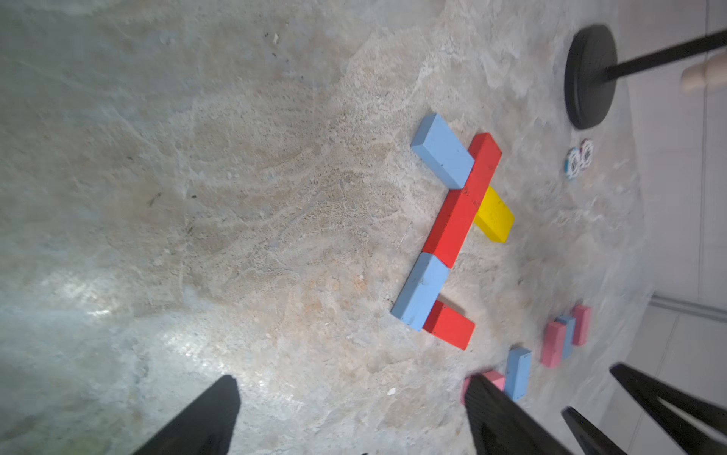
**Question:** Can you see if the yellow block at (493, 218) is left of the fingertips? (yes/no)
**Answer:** No.

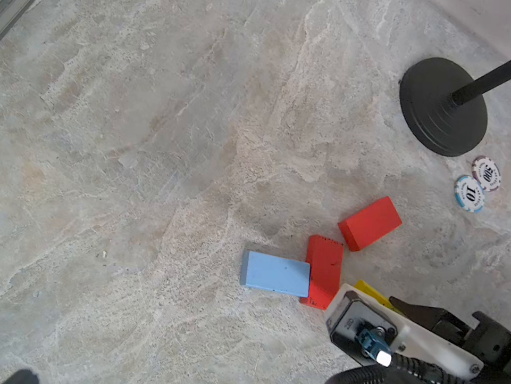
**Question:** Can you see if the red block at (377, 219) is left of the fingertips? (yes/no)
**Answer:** No.

